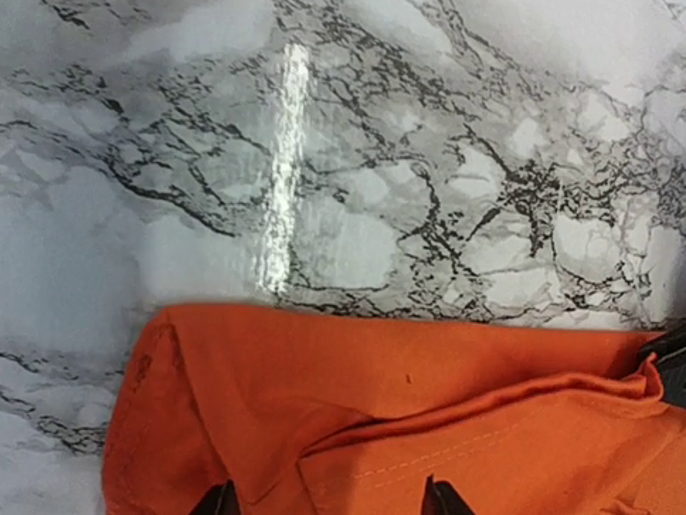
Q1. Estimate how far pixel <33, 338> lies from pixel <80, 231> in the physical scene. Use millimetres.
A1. Roughly 32 mm

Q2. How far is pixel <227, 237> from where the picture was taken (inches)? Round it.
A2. Roughly 5 in

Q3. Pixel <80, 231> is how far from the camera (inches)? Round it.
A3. Roughly 4 in

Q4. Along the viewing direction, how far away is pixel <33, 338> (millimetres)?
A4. Roughly 107 mm

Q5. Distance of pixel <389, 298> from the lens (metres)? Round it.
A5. Roughly 0.14 m

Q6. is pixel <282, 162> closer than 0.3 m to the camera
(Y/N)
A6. Y

